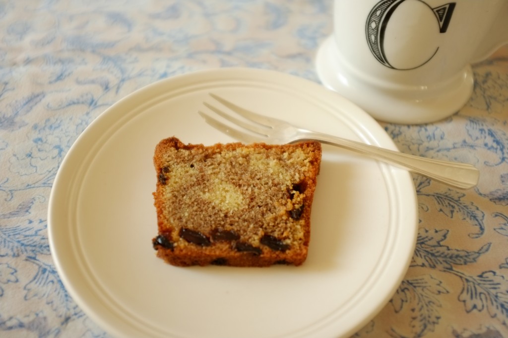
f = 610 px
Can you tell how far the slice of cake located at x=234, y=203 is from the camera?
~29.2 cm
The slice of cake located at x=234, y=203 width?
~7.5 cm
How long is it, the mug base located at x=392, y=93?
~8.4 cm
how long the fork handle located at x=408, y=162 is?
~9.2 cm
